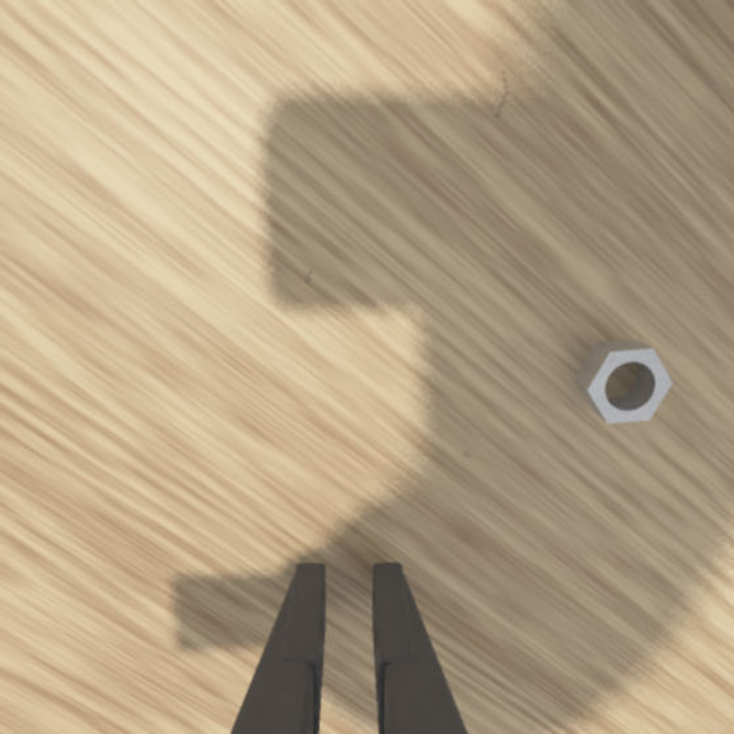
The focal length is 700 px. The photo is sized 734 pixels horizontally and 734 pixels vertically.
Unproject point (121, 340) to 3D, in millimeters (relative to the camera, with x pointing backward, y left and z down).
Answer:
(-146, 52, -6)

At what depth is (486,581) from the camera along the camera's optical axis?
0.17 metres

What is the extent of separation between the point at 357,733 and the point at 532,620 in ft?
0.18

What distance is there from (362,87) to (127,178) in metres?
0.05

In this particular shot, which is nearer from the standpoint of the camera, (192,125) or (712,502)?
(192,125)

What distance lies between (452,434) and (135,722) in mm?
107

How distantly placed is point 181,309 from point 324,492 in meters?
0.05

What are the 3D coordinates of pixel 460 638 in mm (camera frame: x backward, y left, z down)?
(-173, -23, 67)

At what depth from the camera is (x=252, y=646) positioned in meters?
0.17

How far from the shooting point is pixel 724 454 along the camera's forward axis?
0.535ft

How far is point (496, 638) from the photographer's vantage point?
17.3cm

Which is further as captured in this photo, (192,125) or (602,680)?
(602,680)

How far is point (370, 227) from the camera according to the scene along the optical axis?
0.470 ft

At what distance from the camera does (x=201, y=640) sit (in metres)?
0.17

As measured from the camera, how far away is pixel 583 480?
0.534 feet

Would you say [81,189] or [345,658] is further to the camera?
[345,658]

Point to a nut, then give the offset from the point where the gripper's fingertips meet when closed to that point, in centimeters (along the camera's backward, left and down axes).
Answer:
(641, 389), offset (0.8, -6.5, -4.8)

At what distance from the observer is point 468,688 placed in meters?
0.18
